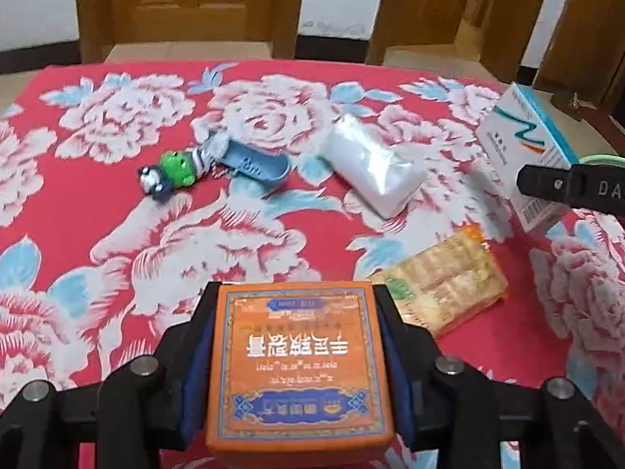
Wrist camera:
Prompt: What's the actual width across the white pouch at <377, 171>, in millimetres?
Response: about 33 mm

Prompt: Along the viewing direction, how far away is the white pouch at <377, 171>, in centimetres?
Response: about 22.4 cm

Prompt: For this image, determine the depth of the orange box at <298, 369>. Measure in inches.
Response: about 3.4 in

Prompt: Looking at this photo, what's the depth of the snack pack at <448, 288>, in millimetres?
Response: about 168 mm

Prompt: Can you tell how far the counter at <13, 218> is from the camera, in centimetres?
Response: about 18.5 cm

